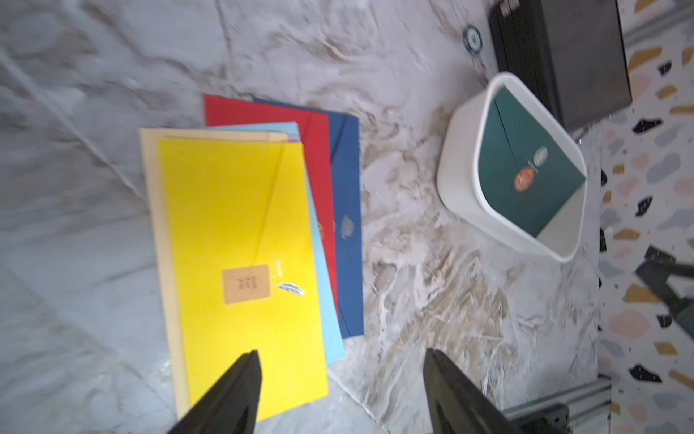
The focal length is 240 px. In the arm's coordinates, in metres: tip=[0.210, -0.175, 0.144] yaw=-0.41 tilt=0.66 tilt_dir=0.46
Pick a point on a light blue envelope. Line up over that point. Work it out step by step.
Light blue envelope: at (333, 347)
Going straight down, the gripper lands at: (275, 289)
Offset right in the image: about 0.058 m
Offset up in the image: about -0.061 m
Image right, in the arm's axes = (cos(yaw), sin(yaw)) = (cos(-0.41), sin(-0.41)) = (0.917, -0.399)
Image up, in the arm's axes = (-sin(yaw), cos(yaw)) = (0.399, 0.917)
Move = offset right * image right + offset up * image up = 0.058 * (0.917, -0.399) + (-0.061) * (0.399, 0.917) = (0.029, -0.079) m
New position = tip + move = (0.210, -0.175) + (0.029, -0.079) = (0.239, -0.254) m
Length of the move = sqrt(0.029^2 + (-0.079)^2) = 0.084 m
Lined up before the move (within 0.02 m)? 0.084 >= 0.02, so no
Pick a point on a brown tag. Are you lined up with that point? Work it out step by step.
Brown tag: at (244, 282)
Going straight down, the gripper lands at: (275, 289)
Offset right in the image: about -0.025 m
Offset up in the image: about 0.008 m
Image right, in the arm's axes = (cos(yaw), sin(yaw)) = (cos(-0.41), sin(-0.41)) = (0.917, -0.399)
Image up, in the arm's axes = (-sin(yaw), cos(yaw)) = (0.399, 0.917)
Move = offset right * image right + offset up * image up = -0.025 * (0.917, -0.399) + 0.008 * (0.399, 0.917) = (-0.020, 0.017) m
New position = tip + move = (0.210, -0.175) + (-0.020, 0.017) = (0.190, -0.158) m
Length of the move = sqrt((-0.020)^2 + 0.017^2) = 0.026 m
Lined up (within 0.02 m)? 0.026 >= 0.02, so no
